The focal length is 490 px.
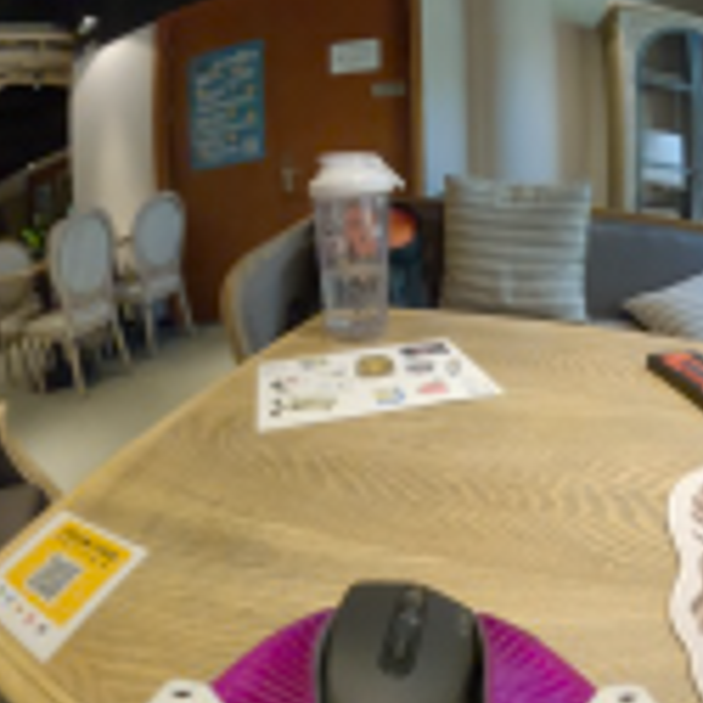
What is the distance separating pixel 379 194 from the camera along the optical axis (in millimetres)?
532

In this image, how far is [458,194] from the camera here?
4.573 ft

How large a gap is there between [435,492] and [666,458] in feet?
0.601

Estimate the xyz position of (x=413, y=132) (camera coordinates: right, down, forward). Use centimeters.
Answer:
(31.9, -128.6, 263.9)

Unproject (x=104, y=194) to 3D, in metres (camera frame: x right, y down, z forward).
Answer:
(-1.902, -1.275, 3.287)

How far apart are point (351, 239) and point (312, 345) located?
138mm

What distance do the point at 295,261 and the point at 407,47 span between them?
6.230 feet

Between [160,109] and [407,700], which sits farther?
[160,109]

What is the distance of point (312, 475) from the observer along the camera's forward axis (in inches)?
13.31

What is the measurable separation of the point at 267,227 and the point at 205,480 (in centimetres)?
301.3

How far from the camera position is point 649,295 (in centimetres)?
123.7

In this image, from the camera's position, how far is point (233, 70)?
278.9 cm

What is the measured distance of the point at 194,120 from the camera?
299.6cm

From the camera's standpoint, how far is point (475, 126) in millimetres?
2502

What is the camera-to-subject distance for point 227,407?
0.454 meters

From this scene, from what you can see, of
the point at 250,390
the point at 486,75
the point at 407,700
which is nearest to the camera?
the point at 407,700

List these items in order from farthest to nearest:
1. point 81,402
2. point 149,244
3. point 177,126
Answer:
point 177,126 → point 149,244 → point 81,402

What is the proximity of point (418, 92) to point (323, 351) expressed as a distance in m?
2.483

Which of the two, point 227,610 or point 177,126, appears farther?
point 177,126

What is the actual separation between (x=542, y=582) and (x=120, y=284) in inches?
128.14

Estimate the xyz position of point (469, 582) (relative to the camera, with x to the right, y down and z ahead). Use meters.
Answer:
(0.060, 0.118, 0.229)

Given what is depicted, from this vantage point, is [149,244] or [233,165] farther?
[233,165]

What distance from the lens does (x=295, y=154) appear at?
2934 millimetres
